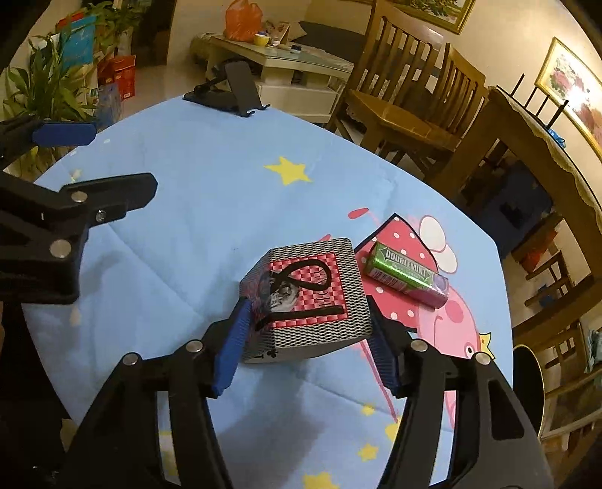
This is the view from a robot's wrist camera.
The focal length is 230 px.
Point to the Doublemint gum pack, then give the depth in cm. (406,276), 16.9 cm
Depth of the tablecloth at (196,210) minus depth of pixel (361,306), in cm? 7.6 cm
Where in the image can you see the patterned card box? (307,296)
